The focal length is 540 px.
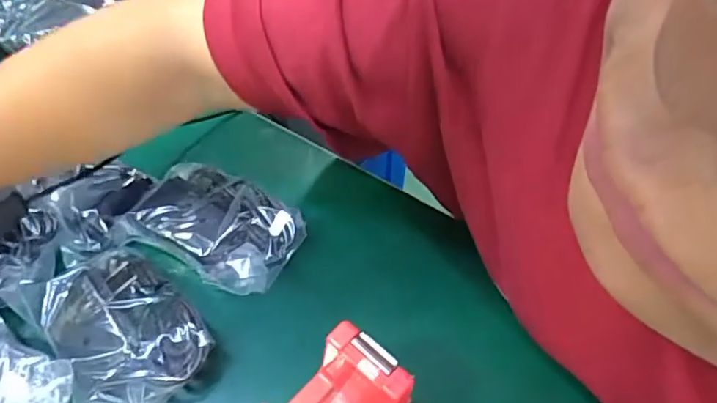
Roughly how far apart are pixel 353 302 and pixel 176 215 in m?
0.136

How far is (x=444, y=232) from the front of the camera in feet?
1.278

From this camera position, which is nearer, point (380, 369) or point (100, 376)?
point (380, 369)

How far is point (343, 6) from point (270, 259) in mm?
172

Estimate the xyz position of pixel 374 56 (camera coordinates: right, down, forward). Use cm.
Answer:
(0.8, -7.0, 25.8)

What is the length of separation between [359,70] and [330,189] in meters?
0.163

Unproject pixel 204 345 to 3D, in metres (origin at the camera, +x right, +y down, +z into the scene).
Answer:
(-0.091, 0.085, 0.318)

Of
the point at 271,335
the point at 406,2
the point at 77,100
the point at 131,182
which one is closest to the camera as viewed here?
the point at 406,2

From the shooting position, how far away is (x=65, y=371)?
301 millimetres

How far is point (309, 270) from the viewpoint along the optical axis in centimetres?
38.7

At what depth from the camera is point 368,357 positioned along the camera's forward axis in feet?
0.880

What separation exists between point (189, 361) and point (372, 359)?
4.58 inches

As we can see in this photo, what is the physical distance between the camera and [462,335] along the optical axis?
1.140 ft

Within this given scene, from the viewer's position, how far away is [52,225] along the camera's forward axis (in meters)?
0.370

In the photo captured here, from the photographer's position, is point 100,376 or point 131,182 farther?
point 131,182

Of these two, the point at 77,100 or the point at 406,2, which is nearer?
the point at 406,2

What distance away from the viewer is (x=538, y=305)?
30.0 centimetres

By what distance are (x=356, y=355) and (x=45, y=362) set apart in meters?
0.181

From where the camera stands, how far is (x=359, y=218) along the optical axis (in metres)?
0.405

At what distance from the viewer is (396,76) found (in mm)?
263

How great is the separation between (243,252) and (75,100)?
0.443 ft

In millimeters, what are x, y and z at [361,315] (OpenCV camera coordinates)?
(2, 78, 368)

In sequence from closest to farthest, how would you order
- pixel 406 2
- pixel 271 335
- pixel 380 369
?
pixel 406 2
pixel 380 369
pixel 271 335
